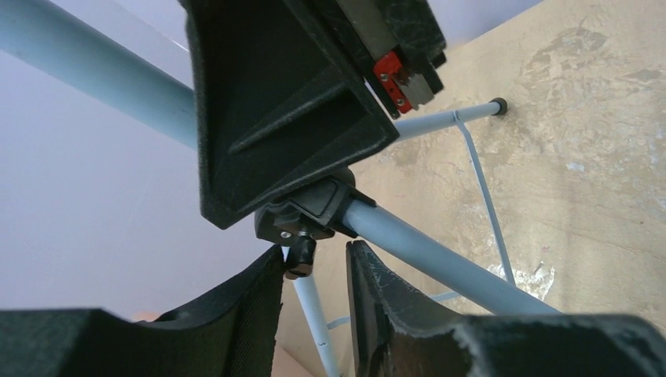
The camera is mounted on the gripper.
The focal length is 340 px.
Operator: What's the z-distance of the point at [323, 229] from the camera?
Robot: 5.5 inches
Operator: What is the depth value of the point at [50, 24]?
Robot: 3.5 inches
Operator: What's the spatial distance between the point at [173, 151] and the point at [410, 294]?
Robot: 23.5 inches
